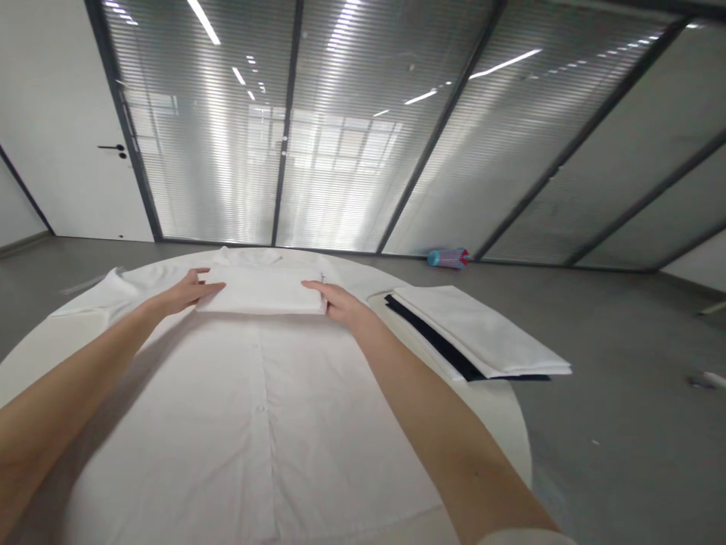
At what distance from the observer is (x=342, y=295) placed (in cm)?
42.1

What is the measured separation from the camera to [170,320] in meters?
0.357

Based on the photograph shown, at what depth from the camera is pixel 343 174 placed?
251.01 inches

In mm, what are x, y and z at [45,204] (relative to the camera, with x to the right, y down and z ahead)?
(-2590, -768, 1316)

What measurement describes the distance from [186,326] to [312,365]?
0.240 metres

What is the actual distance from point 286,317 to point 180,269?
33.2 cm

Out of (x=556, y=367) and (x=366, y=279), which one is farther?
(x=366, y=279)

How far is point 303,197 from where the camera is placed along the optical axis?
19.484ft

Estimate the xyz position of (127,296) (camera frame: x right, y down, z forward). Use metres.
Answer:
(-0.481, 0.069, 0.382)

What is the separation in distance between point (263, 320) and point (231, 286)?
10.8 centimetres

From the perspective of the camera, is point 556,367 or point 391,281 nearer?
point 556,367

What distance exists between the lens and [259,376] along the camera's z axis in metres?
0.323

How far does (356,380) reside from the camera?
0.370m

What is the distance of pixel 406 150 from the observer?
5.058 meters

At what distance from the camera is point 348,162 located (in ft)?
20.873

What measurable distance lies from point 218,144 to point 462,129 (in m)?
2.800

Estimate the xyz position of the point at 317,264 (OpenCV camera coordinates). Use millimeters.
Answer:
(-127, -29, 672)

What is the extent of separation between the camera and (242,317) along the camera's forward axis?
42.0 centimetres

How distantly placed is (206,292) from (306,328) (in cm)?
20.7

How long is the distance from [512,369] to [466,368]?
5.3 cm
